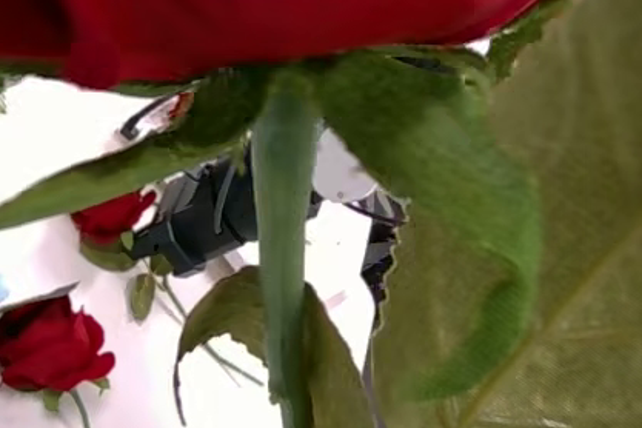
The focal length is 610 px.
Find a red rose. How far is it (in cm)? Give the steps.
Position in the image: (50, 344)
Opposite edges: (32, 304), (66, 390)
Span in pixels = √((66 − 32)² + (390 − 304)²) = 92 px
True span ≈ 6.9 cm
Depth = focal length × true span / span in pixels = 610 × 6.9 / 92 = 45.8 cm
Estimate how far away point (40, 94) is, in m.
0.65
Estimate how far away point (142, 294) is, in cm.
61.0
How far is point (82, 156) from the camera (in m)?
0.65
